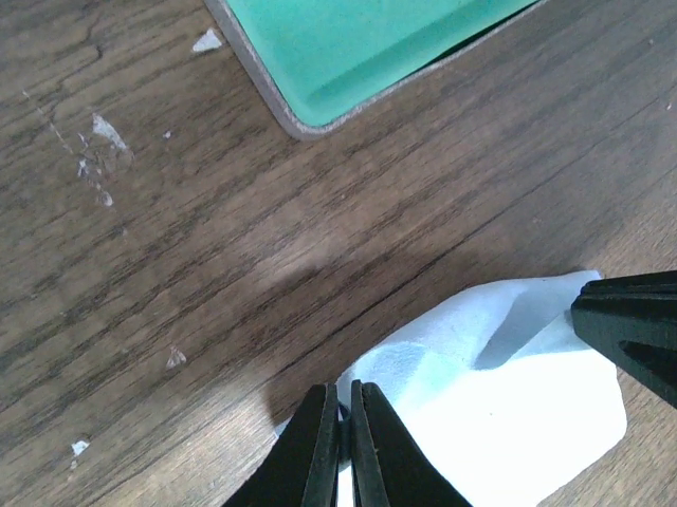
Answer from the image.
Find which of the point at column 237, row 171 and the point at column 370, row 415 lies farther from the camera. The point at column 237, row 171
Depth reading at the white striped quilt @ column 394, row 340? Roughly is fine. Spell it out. White striped quilt not visible
